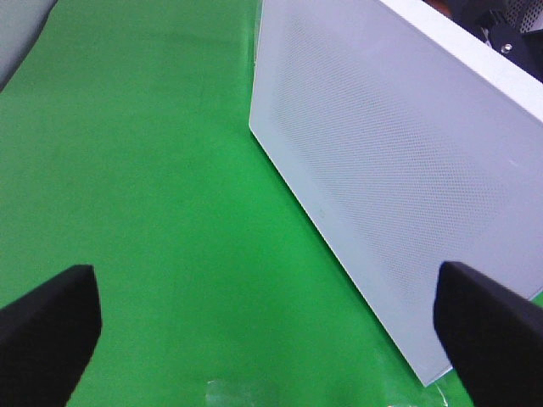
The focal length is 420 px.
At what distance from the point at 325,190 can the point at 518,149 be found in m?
0.204

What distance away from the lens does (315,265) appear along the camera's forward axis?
423mm

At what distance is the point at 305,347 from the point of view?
36.8cm

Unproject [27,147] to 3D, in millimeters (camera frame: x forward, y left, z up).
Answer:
(496, 284, 43)

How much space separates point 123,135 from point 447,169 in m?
0.395

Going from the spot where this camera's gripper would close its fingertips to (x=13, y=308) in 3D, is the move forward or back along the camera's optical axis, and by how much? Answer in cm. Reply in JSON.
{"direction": "back", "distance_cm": 2.9}

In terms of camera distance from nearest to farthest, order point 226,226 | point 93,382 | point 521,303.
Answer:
point 521,303
point 93,382
point 226,226

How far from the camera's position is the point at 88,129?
0.525 m

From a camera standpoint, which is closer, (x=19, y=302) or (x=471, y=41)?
(x=19, y=302)

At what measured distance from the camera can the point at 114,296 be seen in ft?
1.262

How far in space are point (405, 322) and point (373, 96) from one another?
188 millimetres

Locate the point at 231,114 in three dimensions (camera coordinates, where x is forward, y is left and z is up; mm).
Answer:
(566, 52, 95)

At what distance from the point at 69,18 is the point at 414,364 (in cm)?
70.4

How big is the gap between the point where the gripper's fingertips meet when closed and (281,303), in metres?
0.284

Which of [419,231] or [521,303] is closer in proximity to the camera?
[521,303]

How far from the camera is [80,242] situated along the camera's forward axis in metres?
0.419

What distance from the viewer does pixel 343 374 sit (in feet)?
1.167

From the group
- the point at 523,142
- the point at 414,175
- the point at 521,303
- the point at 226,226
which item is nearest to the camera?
the point at 521,303

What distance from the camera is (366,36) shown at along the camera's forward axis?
0.297 m

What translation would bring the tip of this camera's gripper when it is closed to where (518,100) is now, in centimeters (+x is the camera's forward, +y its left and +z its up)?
(9.2, -12.5, 7.4)

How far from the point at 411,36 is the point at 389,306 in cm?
22.3

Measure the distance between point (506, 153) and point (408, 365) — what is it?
0.223 meters

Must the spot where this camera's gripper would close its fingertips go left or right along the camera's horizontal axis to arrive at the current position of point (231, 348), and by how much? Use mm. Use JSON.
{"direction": "left", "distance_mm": 33}

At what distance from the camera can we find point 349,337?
377mm

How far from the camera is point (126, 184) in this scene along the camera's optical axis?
0.472 meters

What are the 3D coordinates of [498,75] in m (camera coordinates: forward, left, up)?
(0.227, -0.122, 0.059)

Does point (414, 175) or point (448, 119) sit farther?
point (414, 175)
